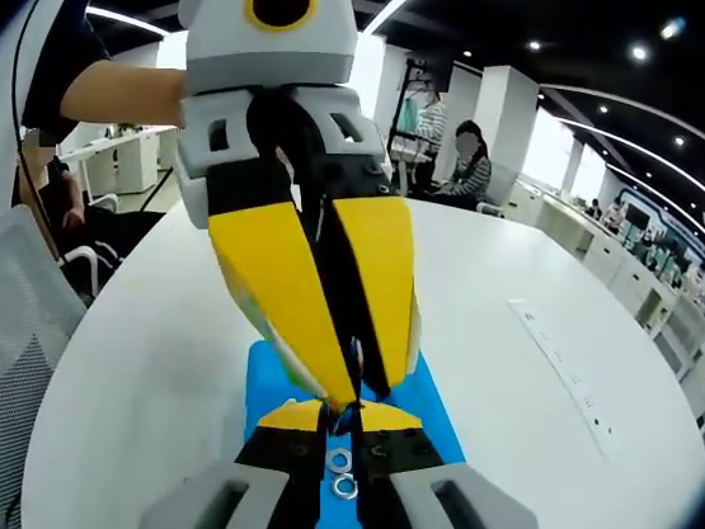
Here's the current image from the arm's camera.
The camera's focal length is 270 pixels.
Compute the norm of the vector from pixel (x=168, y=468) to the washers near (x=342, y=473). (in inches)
About 4.8 in.
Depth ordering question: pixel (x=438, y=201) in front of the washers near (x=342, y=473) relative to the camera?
No.
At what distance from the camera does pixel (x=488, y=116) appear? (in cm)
About 334.3 cm.
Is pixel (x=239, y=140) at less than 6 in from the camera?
Yes.
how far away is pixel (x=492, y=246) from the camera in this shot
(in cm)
About 56.0 cm.
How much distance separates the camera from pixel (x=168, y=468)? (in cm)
About 10.7 cm.
